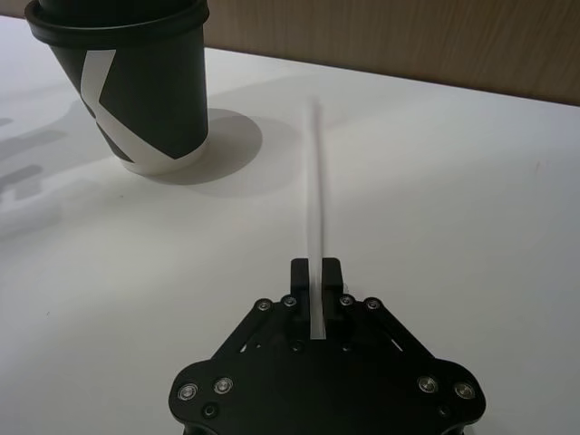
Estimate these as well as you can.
[INFO] nearer of point (209, 120) and the thin white straw at pixel (314, 200): the thin white straw at pixel (314, 200)
[INFO] camera depth of the cup at pixel (137, 82): 18.3 cm
[INFO] dist the cup at pixel (137, 82) to the thin white straw at pixel (314, 200): 12.0 cm
[INFO] more distant of point (541, 205) / point (180, 25): point (541, 205)
[INFO] Distance (point (180, 25), point (565, 142)): 28.8 cm
